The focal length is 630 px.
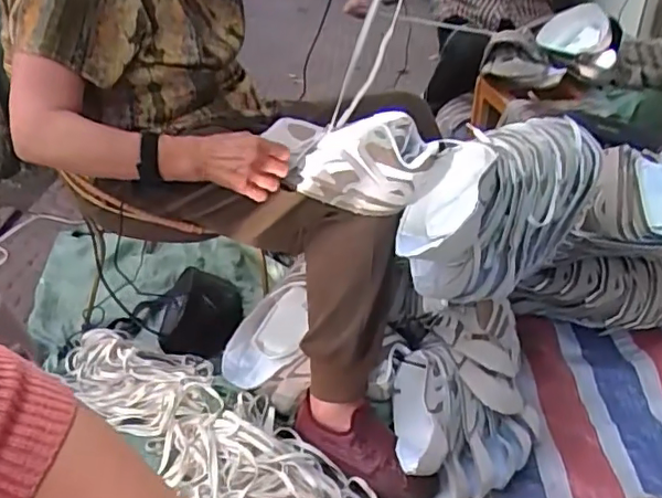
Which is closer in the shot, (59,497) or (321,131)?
(59,497)

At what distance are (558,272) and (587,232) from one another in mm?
99

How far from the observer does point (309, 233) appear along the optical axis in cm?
89.5

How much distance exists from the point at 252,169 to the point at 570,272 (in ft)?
2.163

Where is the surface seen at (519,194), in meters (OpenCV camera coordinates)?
(0.246, -0.071, 0.820)

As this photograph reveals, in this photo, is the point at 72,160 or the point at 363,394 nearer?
the point at 72,160

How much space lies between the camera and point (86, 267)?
4.329 ft

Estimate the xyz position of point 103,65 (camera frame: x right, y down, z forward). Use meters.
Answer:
(-0.291, -0.234, 0.801)

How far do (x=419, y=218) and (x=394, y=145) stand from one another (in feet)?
0.419

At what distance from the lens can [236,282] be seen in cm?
134.5

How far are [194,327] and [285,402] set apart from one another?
0.240 meters

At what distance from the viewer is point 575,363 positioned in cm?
115.0

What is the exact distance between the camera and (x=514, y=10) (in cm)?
170.6

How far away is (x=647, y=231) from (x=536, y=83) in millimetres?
519

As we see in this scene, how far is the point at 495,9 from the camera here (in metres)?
1.642

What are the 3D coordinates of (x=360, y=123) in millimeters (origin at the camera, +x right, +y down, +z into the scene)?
(40, -174, 868)

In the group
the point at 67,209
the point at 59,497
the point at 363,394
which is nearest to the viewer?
the point at 59,497

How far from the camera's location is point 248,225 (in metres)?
0.921

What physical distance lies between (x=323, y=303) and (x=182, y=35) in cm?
42.9

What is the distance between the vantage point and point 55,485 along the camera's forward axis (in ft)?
0.943

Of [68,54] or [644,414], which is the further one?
[644,414]

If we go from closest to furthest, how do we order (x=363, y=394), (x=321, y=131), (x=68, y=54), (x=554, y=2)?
(x=68, y=54), (x=321, y=131), (x=363, y=394), (x=554, y=2)

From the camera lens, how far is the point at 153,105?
0.895 metres
